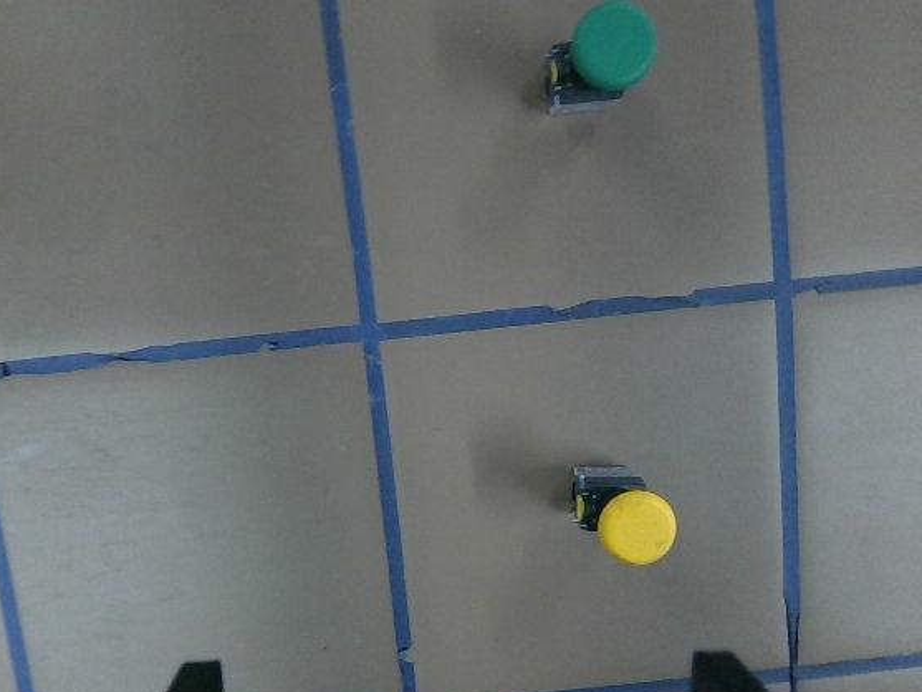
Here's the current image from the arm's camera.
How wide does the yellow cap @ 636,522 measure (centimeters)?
3.7
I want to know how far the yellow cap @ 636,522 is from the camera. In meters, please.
0.381
